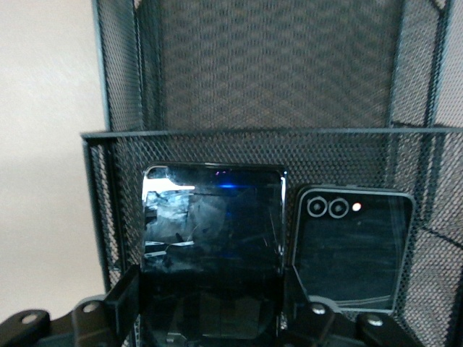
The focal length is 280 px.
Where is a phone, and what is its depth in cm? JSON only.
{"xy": [351, 230], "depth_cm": 17.1}
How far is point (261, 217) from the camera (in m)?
0.140
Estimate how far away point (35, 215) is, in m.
0.311
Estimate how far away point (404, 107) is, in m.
0.270
